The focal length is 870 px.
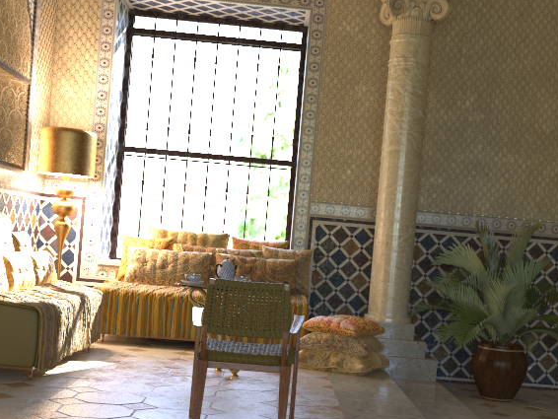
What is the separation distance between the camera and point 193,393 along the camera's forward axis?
723cm

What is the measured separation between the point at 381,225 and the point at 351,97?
211 cm

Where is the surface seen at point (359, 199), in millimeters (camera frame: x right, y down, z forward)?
(1200, -144, 12999)

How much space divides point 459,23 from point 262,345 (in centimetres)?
764

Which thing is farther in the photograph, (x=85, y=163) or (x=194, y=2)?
(x=194, y=2)

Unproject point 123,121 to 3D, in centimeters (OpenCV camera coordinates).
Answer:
(-243, -137, 1399)

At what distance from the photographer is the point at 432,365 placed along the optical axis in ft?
38.1

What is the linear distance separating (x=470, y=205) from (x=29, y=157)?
20.9 feet

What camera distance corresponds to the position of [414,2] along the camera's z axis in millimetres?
12156

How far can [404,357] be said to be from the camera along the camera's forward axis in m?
11.7

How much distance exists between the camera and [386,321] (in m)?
12.0

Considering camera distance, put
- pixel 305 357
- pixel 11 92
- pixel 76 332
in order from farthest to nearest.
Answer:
pixel 11 92 → pixel 305 357 → pixel 76 332

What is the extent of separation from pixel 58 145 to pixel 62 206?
0.83 m

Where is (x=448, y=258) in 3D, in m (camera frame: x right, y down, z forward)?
(2.33, 0.68, 11.92)

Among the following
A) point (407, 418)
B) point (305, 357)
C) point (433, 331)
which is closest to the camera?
point (407, 418)

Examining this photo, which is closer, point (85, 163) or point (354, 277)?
point (85, 163)

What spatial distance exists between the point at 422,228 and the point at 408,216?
965mm

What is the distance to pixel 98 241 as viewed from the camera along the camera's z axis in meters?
13.0

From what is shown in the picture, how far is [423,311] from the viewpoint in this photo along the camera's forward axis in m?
12.9

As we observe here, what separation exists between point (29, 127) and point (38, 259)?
2593 mm

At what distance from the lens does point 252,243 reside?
12.8 metres

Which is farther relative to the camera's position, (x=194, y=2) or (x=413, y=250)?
(x=194, y=2)

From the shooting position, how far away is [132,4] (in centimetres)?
1378
